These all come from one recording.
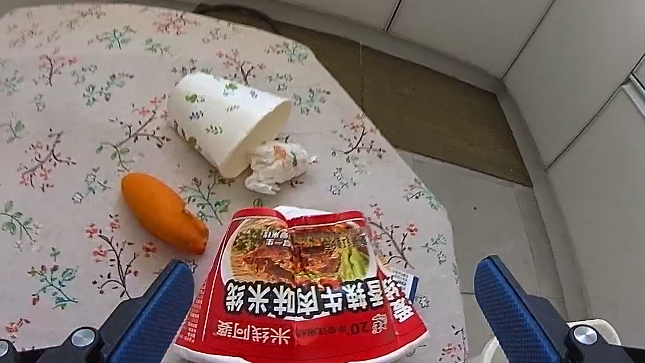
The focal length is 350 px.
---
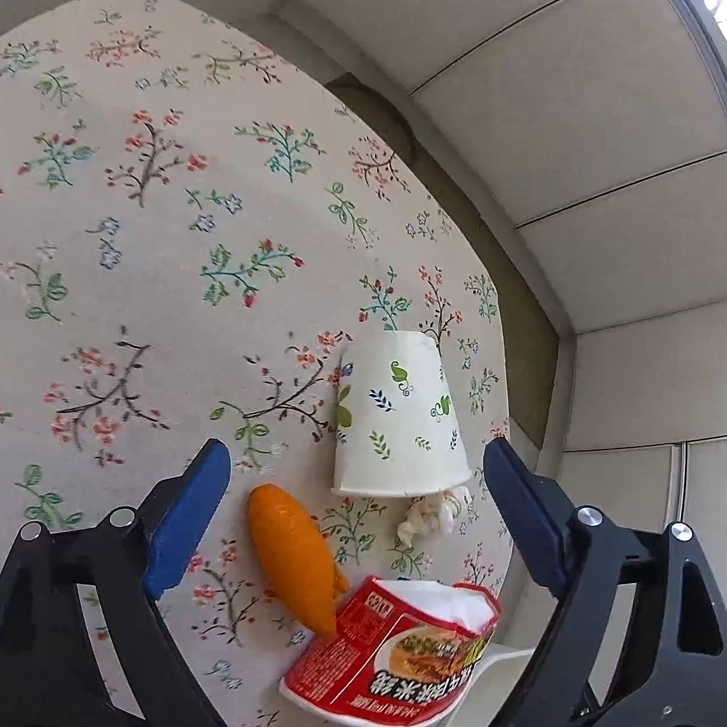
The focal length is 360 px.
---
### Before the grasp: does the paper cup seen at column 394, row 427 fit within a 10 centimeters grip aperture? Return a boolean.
true

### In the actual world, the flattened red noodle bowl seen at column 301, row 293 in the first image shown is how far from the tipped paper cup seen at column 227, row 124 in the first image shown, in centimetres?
13.4 centimeters

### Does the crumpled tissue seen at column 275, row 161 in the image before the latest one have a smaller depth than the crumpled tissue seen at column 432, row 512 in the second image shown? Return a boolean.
false

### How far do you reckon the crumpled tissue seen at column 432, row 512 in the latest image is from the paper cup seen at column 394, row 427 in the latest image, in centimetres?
6.7 centimeters

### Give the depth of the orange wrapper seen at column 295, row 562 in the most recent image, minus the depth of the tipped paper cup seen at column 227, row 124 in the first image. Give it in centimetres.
-10.4 centimeters

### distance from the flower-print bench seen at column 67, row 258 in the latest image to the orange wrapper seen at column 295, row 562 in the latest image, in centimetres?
16.2 centimeters

